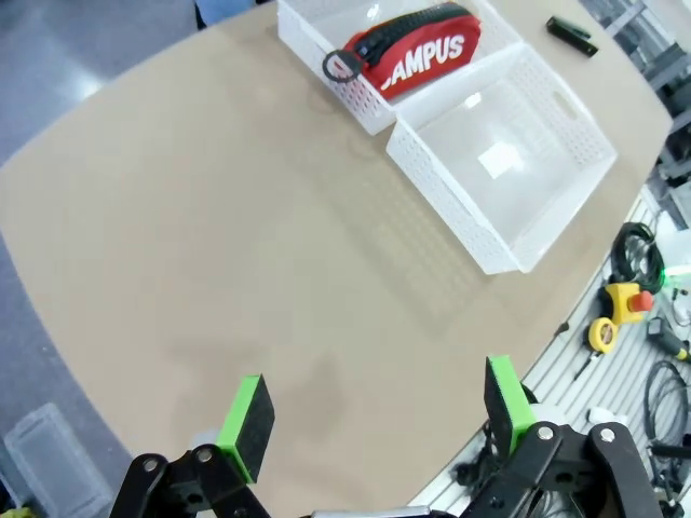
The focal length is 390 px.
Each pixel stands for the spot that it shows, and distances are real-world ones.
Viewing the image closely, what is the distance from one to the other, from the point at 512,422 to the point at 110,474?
4.607ft

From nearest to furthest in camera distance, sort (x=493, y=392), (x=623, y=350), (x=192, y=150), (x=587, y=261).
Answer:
(x=493, y=392) → (x=192, y=150) → (x=587, y=261) → (x=623, y=350)

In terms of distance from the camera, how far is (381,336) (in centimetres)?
40.0

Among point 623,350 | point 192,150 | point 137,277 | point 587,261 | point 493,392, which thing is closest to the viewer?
point 493,392

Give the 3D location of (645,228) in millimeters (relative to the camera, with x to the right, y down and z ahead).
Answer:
(655, -83, 685)

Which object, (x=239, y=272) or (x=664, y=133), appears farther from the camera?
(x=664, y=133)

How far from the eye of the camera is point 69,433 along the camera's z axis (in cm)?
100.6

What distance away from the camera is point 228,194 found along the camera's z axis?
1.293 ft

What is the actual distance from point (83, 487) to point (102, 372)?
113.3 centimetres

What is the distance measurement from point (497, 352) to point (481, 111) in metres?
0.324

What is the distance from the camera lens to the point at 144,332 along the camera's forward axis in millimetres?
344

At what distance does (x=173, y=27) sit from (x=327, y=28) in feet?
4.753

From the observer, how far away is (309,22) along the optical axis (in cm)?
45.1

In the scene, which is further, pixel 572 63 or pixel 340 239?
pixel 572 63

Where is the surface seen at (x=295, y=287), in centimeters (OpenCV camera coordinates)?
(-5.3, 2.2, 39.0)

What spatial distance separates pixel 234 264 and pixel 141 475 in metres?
0.309

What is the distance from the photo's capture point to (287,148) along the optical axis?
421 millimetres

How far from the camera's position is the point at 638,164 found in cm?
58.6

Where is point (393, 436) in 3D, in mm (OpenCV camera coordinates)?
(47, 178, 379)

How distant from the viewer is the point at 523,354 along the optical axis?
17.15 inches

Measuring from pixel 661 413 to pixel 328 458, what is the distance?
796mm

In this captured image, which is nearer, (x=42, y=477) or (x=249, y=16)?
(x=249, y=16)

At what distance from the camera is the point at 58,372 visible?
1.049 metres
